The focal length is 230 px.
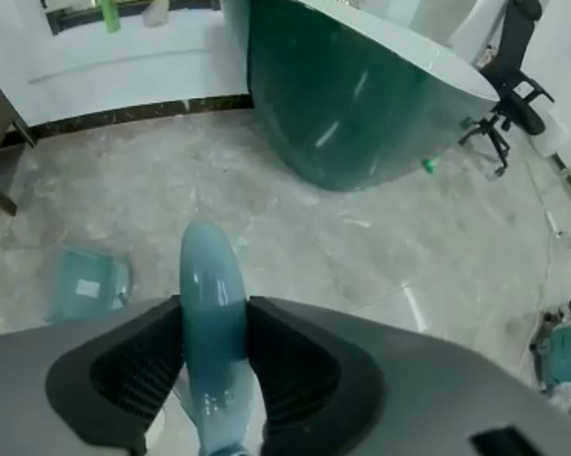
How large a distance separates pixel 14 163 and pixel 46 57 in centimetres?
58.3

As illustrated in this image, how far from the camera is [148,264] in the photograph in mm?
669

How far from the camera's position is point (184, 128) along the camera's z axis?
3.140 feet

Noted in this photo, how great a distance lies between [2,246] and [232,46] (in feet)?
4.234

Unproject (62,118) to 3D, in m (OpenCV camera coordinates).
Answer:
(-1.028, -0.497, 0.675)

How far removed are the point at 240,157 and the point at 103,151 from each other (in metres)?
0.640

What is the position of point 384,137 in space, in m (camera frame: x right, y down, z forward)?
(0.259, -0.217, 0.567)

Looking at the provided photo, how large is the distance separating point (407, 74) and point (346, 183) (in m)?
0.536

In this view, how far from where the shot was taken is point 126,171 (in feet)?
2.560

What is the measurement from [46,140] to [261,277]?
4.075 ft

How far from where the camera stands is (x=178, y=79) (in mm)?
809

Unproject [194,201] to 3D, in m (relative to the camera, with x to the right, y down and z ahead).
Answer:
(-0.337, -0.093, 0.812)

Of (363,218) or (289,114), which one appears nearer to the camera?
(289,114)

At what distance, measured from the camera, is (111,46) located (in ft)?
1.787

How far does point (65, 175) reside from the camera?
26.72 inches

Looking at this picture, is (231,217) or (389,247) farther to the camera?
(389,247)

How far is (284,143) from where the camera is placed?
30.14 inches

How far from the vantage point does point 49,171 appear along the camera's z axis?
659mm

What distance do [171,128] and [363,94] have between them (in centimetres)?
89.5

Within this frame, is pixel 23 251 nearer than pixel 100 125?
Yes

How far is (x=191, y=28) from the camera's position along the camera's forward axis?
0.643 metres
